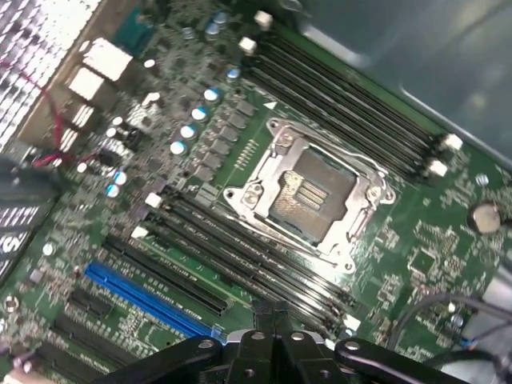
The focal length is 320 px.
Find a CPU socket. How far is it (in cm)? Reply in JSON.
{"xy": [312, 195], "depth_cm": 21.3}
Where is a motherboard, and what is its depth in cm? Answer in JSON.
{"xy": [248, 171], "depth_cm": 21.3}
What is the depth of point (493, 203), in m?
0.220
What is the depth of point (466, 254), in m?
0.221
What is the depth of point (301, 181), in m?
0.212
